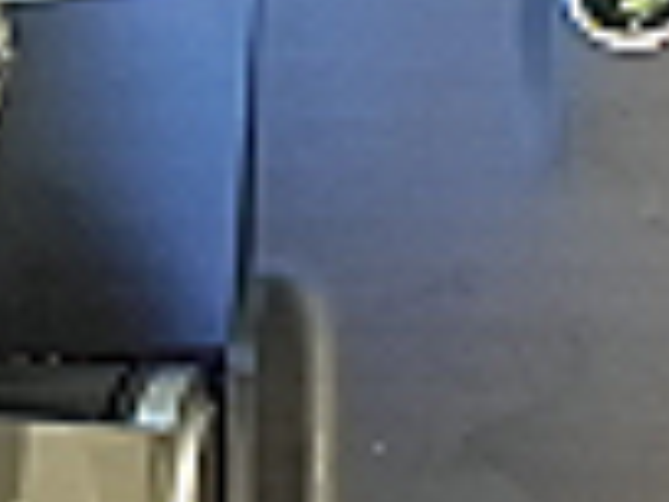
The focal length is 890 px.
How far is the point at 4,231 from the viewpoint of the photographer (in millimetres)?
489

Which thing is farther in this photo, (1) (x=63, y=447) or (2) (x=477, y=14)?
(2) (x=477, y=14)

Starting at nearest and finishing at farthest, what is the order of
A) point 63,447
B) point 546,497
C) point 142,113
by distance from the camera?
point 63,447
point 546,497
point 142,113

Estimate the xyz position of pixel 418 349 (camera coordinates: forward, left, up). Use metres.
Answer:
(0.399, -0.034, -0.042)

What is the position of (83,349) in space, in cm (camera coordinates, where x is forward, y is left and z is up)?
(46.1, 13.3, -5.3)

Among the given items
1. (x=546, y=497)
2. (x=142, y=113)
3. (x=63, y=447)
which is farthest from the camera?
(x=142, y=113)

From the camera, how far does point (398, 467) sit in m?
0.386

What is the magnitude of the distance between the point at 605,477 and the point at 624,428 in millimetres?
21

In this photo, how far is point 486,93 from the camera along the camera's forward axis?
0.436m

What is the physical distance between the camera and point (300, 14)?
0.458 metres

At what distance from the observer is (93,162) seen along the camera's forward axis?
49.5 cm

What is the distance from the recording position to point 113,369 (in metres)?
0.378

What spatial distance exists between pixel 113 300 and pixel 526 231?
0.689ft

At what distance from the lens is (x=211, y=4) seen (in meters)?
0.517

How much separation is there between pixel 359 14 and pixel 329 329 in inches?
6.33

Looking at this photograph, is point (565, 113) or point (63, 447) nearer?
point (63, 447)

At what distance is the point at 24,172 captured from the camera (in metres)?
0.497

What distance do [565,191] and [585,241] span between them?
0.074ft

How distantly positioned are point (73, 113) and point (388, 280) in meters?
0.222

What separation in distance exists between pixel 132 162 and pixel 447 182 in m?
0.176

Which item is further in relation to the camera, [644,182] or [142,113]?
[142,113]

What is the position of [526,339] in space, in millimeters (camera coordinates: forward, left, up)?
(398, -77, -37)

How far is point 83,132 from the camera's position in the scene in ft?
1.647
